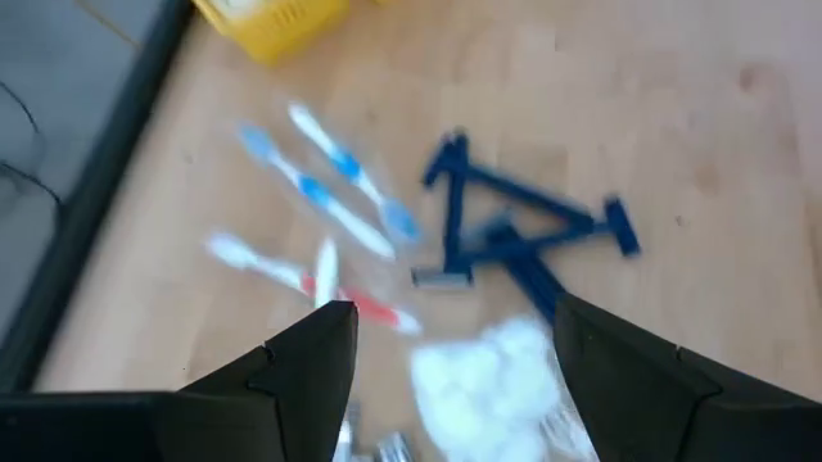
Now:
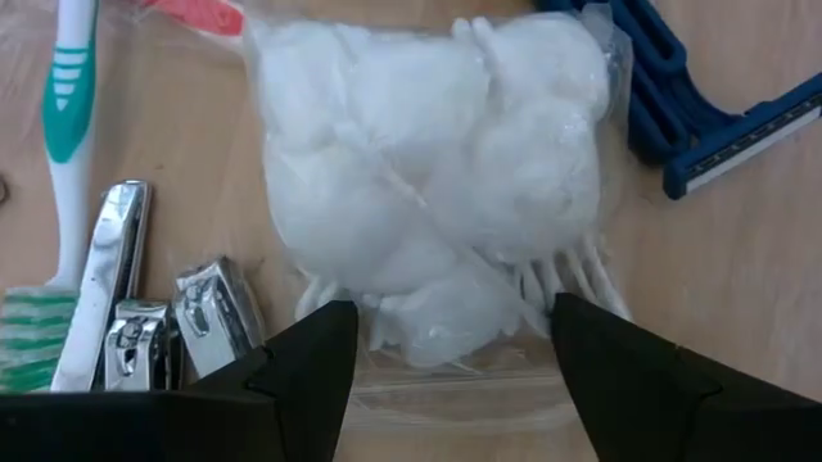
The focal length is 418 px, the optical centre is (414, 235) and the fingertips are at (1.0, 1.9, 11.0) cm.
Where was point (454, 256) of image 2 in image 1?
[507, 426]
